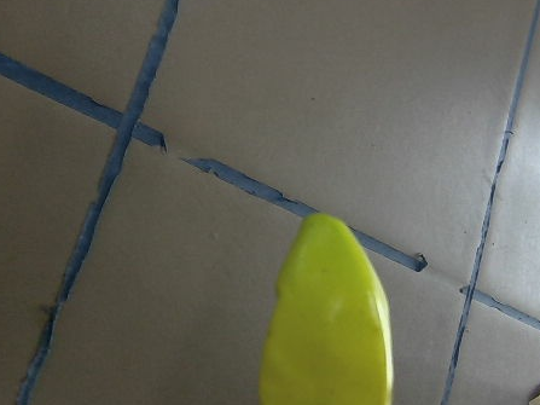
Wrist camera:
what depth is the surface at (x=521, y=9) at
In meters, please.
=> 0.598m.
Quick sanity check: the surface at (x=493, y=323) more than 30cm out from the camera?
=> Yep.
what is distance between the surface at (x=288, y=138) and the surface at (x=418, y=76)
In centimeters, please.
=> 16.3cm.
